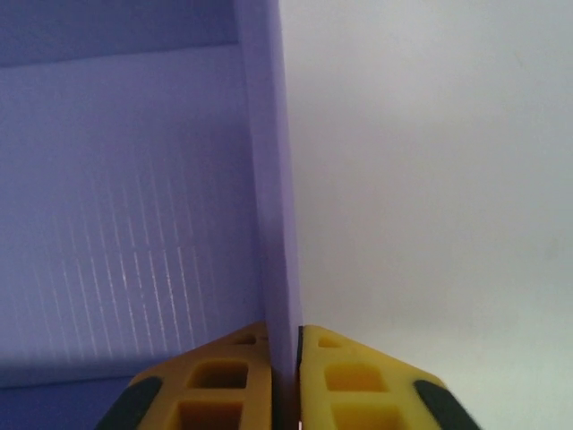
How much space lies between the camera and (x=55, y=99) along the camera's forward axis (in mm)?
110

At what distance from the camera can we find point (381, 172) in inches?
4.79

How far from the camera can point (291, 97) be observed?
12.1 centimetres

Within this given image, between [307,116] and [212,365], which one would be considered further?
[307,116]

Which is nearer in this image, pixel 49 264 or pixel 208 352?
pixel 208 352

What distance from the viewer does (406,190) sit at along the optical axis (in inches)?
4.80

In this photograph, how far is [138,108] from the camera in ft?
0.365

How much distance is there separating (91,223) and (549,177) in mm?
158

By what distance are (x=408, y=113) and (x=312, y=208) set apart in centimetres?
4.8

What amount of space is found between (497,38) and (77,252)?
0.162 metres

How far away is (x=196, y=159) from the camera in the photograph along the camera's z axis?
0.367 feet

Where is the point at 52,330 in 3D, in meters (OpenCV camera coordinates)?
(-0.079, 0.039, 0.115)

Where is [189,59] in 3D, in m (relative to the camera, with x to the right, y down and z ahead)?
(-0.032, -0.050, 0.113)

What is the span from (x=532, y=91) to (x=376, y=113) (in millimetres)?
57

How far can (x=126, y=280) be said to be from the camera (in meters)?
0.113

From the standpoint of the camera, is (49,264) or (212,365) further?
(49,264)

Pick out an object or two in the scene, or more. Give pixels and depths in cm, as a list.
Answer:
- thin purple paper box (134, 224): 11.2 cm

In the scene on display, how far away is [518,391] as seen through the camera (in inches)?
4.82
